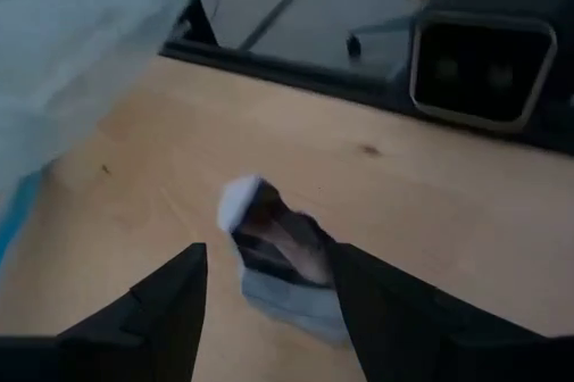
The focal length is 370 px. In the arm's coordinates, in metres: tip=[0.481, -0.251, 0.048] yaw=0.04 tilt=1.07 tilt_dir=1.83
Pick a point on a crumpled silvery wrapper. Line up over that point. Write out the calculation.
Crumpled silvery wrapper: pixel (276, 255)
Going straight down, the gripper lands at: (305, 302)
Offset right in the picture ≈ -0.009 m
Offset up in the picture ≈ 0.020 m
Picture right, in the arm's axes = (cos(yaw), sin(yaw)) = (cos(0.04), sin(0.04)) = (0.999, 0.040)
Picture up, in the arm's axes = (-sin(yaw), cos(yaw)) = (-0.040, 0.999)
Move = offset right × picture right + offset up × picture up = -0.009 × (0.999, 0.040) + 0.020 × (-0.040, 0.999) = (-0.010, 0.020) m
New position = tip + move = (0.481, -0.251) + (-0.010, 0.020) = (0.471, -0.231) m
Length of the move = √((-0.010)² + 0.020²) = 0.022 m
Lined up already (within 0.02 m)? 0.022 ≥ 0.02, so no
